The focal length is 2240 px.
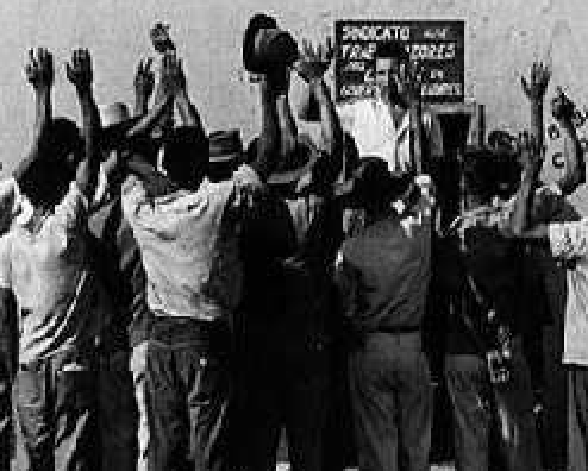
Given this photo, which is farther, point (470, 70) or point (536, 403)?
point (470, 70)

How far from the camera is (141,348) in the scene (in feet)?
34.5

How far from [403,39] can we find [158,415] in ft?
14.7

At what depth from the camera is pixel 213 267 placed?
32.7 ft

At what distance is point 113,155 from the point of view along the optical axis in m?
10.6

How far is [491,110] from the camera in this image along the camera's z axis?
46.0ft

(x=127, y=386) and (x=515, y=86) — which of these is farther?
(x=515, y=86)

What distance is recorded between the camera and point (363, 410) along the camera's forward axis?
10706 millimetres

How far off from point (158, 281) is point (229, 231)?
0.40 m

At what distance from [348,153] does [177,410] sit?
233 centimetres

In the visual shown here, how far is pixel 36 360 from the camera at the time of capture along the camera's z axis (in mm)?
10329

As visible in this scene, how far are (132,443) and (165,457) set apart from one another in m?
0.87

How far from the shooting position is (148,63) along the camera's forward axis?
41.4 feet

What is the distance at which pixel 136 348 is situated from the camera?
10.5m

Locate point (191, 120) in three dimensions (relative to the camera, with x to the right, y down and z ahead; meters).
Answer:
(-0.53, -0.59, 11.59)

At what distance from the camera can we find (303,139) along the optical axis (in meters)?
11.3

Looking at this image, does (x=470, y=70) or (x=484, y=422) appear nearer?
(x=484, y=422)

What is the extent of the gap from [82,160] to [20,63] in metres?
3.53

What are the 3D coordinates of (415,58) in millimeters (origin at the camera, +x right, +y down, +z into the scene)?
(752, -1098, 13880)

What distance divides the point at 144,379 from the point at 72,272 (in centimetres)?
62

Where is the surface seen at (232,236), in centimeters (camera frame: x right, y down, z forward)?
(-28, 1, 1004)
